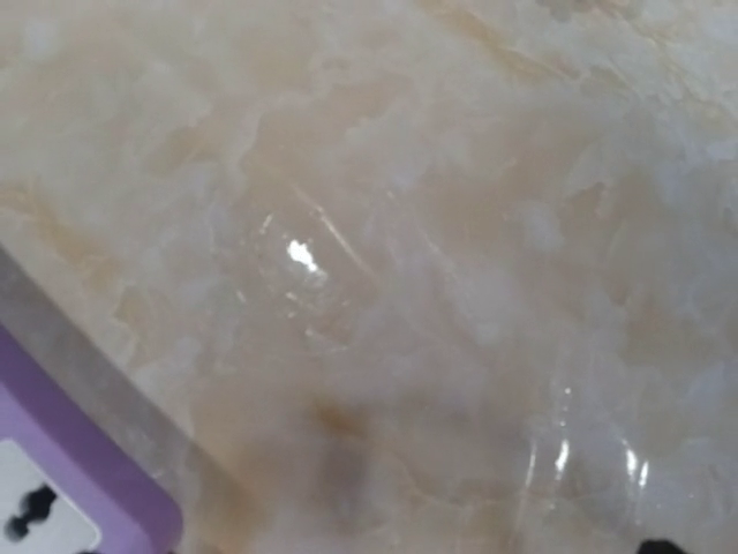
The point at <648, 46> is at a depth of 19.3cm.
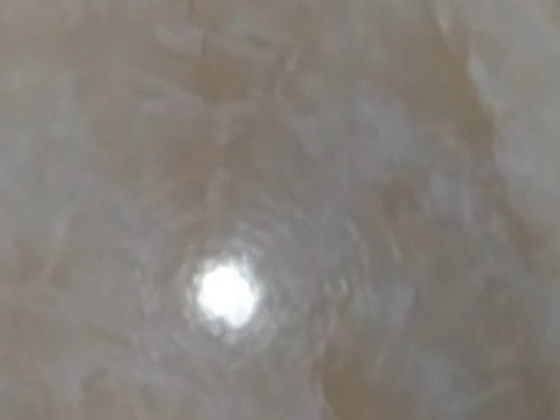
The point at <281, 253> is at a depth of 21.5cm.
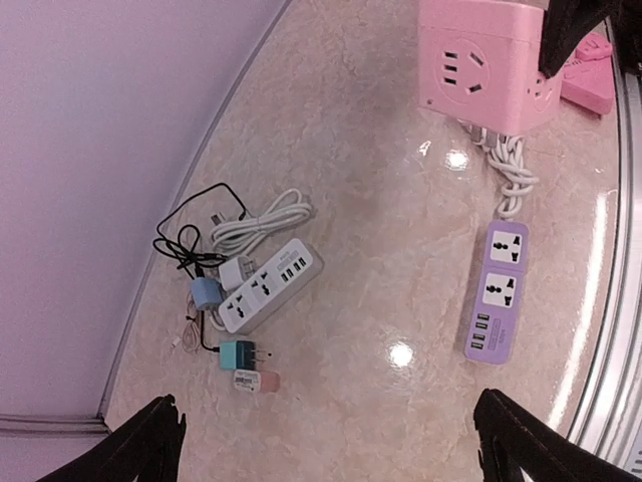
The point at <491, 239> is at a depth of 36.6cm.
